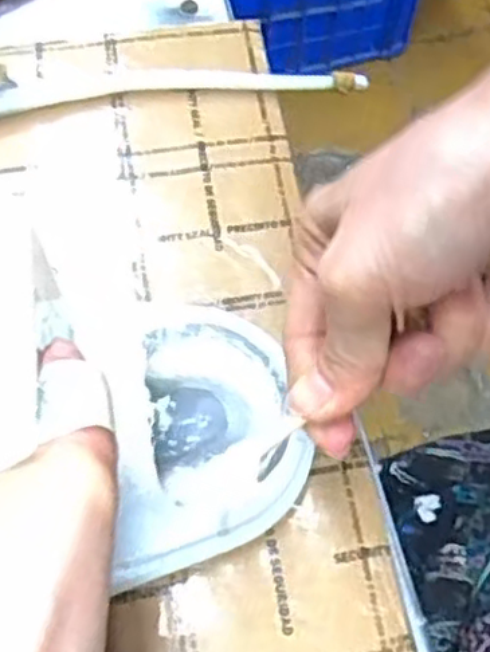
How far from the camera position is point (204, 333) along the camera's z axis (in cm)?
29.4

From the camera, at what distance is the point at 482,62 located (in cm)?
136.4

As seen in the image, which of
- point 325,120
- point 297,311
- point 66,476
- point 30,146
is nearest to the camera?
point 66,476

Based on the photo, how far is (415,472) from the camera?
0.416 meters

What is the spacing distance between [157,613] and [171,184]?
160mm

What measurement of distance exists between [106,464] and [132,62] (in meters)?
0.224

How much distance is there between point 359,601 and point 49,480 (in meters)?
0.145

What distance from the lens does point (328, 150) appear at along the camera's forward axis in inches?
50.99

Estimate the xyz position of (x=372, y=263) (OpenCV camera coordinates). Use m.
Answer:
(0.033, -0.016, 0.219)

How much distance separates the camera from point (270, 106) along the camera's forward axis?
1.188 feet

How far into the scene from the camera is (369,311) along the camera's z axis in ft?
0.747

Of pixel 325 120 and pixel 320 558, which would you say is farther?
pixel 325 120

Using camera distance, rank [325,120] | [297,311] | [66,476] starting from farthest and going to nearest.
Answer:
[325,120]
[297,311]
[66,476]

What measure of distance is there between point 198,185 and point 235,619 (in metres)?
0.163

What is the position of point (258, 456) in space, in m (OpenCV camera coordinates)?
(0.004, 0.040, 0.268)

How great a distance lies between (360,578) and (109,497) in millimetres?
133

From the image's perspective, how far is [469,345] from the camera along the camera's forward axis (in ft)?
0.809

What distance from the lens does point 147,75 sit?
14.11 inches

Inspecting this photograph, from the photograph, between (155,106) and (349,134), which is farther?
(349,134)

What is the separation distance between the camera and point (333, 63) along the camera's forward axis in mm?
1298

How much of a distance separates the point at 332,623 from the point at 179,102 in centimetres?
21.4

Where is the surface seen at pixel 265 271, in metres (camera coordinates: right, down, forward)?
(0.008, -0.022, 0.331)
